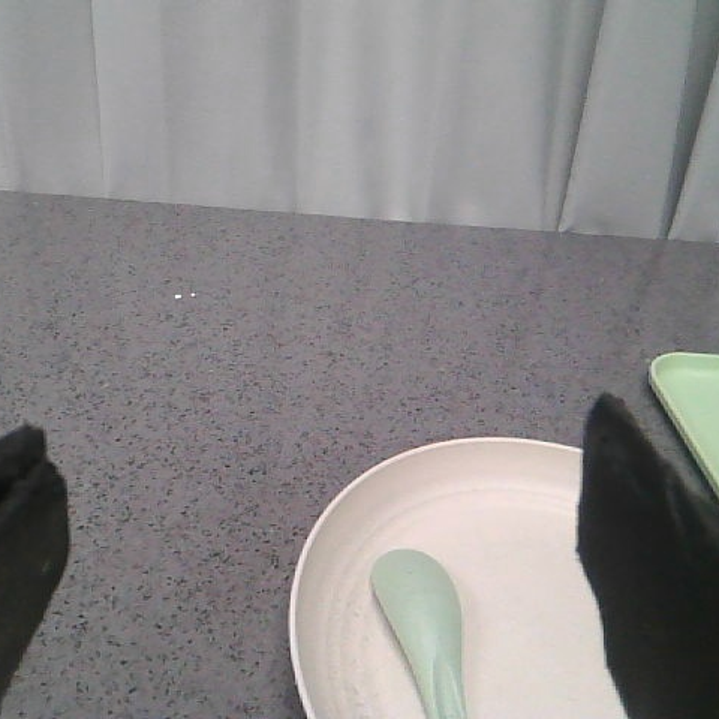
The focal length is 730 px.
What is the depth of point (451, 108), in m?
0.67
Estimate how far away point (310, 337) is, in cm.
52.1
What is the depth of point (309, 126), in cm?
67.9
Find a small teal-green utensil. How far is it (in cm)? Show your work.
Location: (415, 590)
Endpoints: (400, 646), (461, 620)
Apparent size = sqrt((461 - 400)**2 + (646 - 620)**2) = 66 px
Physical size ~ 2.8 cm
Depth = focal length * physical size / apparent size = 730 * 2.8 / 66 = 31.0 cm
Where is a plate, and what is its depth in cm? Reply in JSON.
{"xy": [487, 505], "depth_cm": 37.9}
